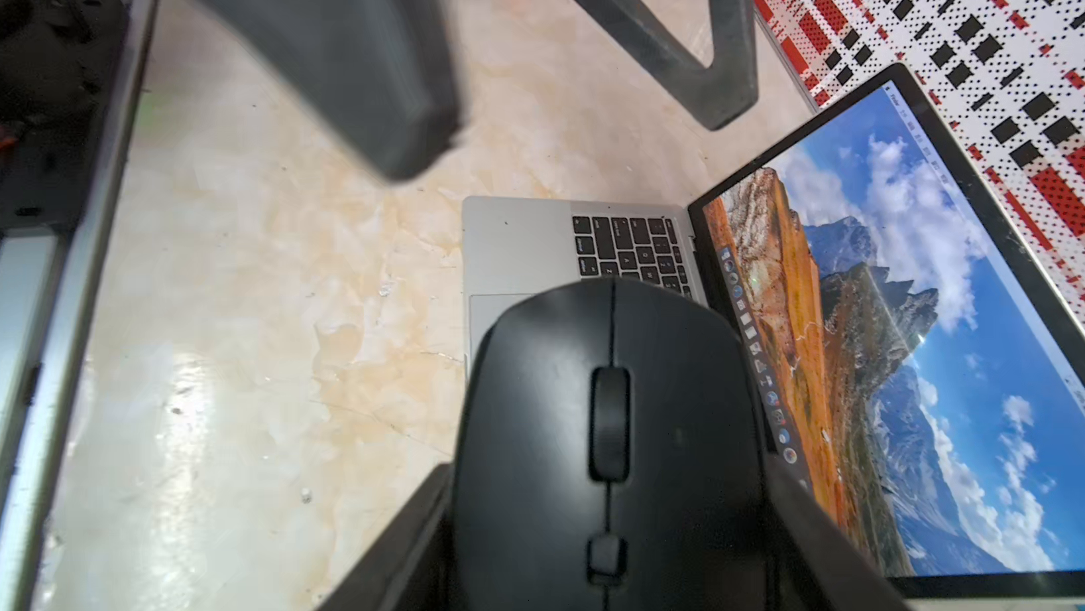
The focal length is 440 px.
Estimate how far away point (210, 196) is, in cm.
30.9
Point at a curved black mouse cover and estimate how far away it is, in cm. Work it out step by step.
Position in the image: (608, 487)
Endpoints: (455, 461), (760, 461)
Apparent size = 760 - 455 = 305 px
Actual size ≈ 5.4 cm
Distance = focal length × actual size / apparent size = 440 × 5.4 / 305 = 7.8 cm
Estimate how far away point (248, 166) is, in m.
0.33
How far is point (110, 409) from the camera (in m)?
0.24
